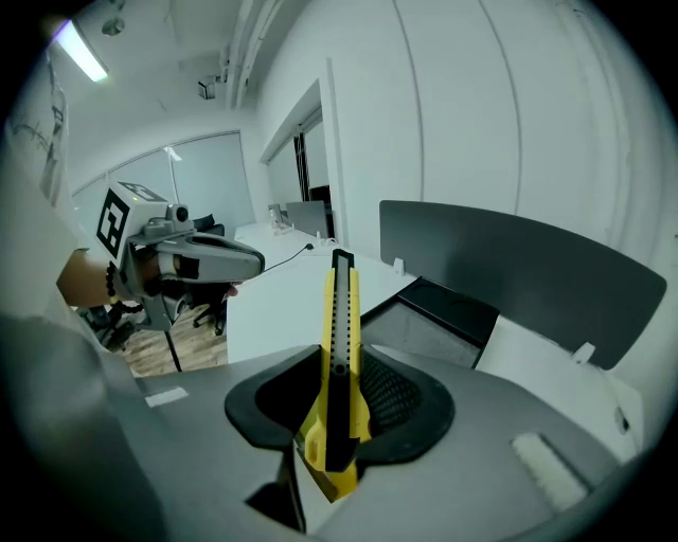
pixel column 232, row 257-pixel column 287, row 339 closer to camera:
Pixel column 232, row 257.
pixel column 243, row 177 or pixel column 445, row 199 nearer camera:
Pixel column 445, row 199.
estimated depth of pixel column 422, row 360:
7.7 centimetres.
